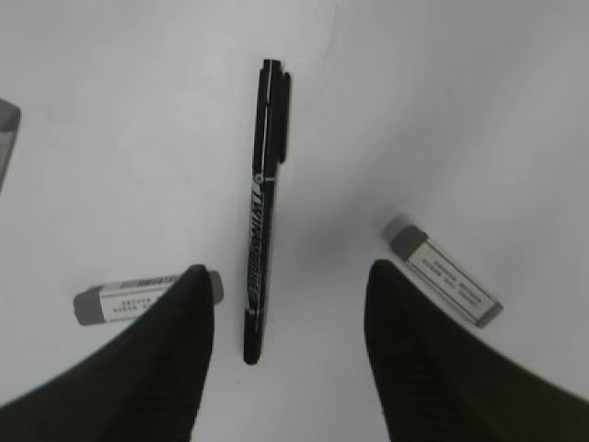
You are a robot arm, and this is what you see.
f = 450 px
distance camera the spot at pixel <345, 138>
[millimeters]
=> 205 millimeters
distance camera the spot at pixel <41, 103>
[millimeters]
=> 199 millimeters
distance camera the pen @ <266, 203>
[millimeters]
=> 203 millimeters
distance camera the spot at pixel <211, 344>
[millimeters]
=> 117 millimeters
